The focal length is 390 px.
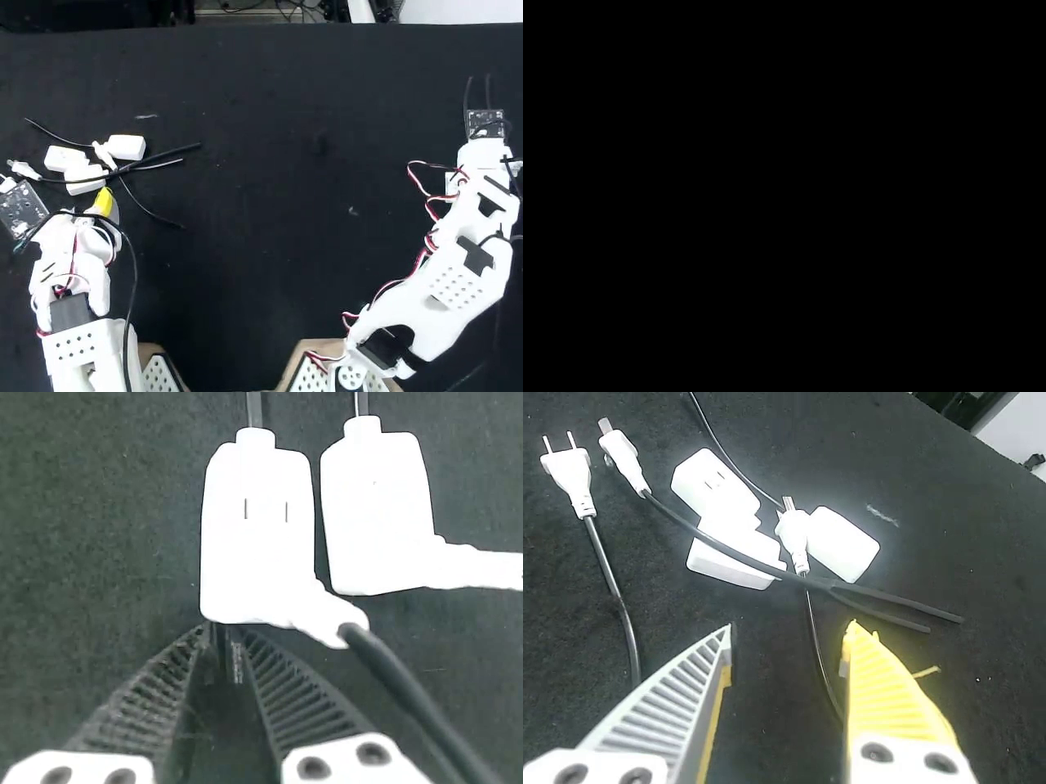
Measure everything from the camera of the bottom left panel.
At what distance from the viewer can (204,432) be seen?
0.396ft

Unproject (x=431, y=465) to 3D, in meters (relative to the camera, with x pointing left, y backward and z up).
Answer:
(-0.065, -0.149, 0.047)

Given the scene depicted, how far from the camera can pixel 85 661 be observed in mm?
112

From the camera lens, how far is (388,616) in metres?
0.14

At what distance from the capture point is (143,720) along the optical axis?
3.44 inches

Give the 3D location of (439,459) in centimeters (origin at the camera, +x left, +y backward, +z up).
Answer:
(-6.8, -14.9, 4.9)

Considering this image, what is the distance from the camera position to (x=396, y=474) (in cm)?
12.0

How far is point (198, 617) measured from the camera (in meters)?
0.12

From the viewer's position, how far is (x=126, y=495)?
0.11 m

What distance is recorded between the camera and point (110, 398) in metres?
0.11

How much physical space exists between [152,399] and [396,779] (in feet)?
0.38

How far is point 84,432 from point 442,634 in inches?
5.51

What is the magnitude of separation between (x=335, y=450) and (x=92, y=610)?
0.09 m

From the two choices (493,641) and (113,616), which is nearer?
(113,616)

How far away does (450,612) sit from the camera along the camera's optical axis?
15.1 cm

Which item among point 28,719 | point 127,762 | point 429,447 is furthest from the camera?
point 429,447

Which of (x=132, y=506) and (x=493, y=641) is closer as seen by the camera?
(x=132, y=506)

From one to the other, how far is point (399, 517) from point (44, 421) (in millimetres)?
106

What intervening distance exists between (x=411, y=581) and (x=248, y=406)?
7.6 cm

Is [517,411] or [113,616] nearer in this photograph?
[113,616]

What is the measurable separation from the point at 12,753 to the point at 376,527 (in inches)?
4.75

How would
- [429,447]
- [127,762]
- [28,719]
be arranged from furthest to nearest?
[429,447] → [28,719] → [127,762]

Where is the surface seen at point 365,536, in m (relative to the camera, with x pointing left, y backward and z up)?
(-0.032, -0.118, 0.016)
